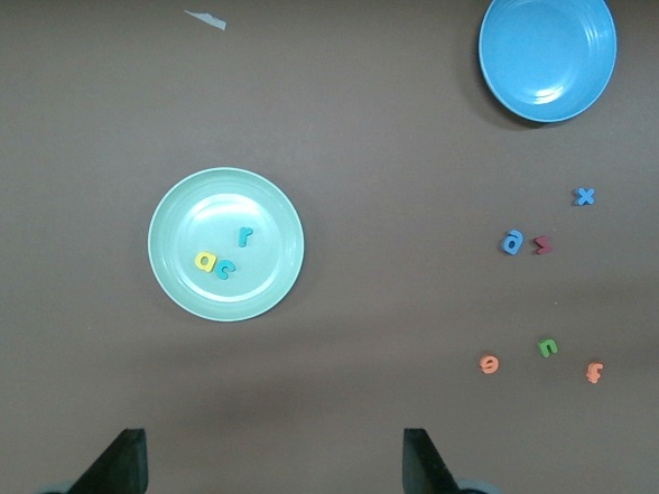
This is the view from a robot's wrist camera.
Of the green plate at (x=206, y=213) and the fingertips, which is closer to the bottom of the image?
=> the fingertips
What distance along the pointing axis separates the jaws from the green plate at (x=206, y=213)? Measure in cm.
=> about 41.5 cm
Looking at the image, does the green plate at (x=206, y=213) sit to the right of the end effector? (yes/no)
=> no
